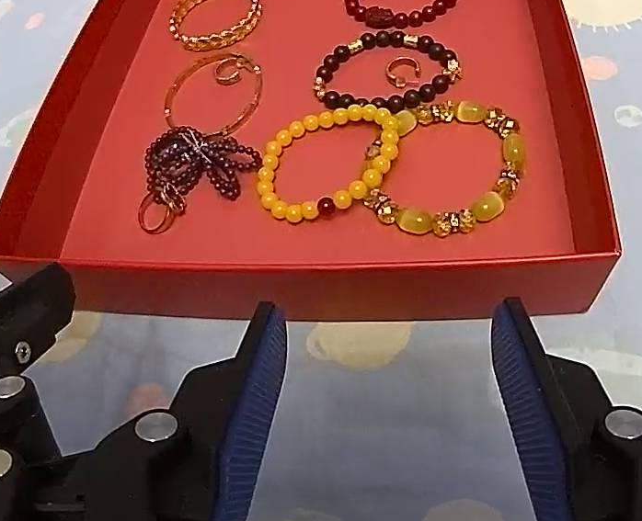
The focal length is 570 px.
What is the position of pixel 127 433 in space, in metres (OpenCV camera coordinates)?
(-0.030, 0.027, 0.081)

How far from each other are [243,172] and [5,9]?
12.89 inches

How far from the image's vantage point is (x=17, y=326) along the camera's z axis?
121mm

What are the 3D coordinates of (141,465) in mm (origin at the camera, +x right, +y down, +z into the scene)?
(-26, 30, 75)

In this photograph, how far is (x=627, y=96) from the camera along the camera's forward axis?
23.5cm

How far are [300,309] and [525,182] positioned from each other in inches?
4.21

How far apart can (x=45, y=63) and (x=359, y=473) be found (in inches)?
13.01

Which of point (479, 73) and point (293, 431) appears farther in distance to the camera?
point (479, 73)

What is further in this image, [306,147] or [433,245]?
[306,147]

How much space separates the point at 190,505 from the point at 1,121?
345 mm

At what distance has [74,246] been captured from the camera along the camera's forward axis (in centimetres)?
26.5

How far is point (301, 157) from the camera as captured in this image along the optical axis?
260 millimetres

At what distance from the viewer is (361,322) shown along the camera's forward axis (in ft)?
0.71

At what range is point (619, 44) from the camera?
0.824ft

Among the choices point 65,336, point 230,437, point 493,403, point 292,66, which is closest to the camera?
point 230,437

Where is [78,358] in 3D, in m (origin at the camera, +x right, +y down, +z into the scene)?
(-0.109, 0.046, 0.238)

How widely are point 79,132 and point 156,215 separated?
0.07 meters

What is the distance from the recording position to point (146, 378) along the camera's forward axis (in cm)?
22.8

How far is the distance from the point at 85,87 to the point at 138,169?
56mm

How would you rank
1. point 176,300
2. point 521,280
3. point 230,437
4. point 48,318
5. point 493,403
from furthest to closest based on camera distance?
point 176,300 > point 493,403 > point 521,280 > point 48,318 > point 230,437

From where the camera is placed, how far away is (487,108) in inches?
9.53

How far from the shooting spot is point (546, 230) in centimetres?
21.5

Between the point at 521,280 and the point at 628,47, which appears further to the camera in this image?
the point at 628,47
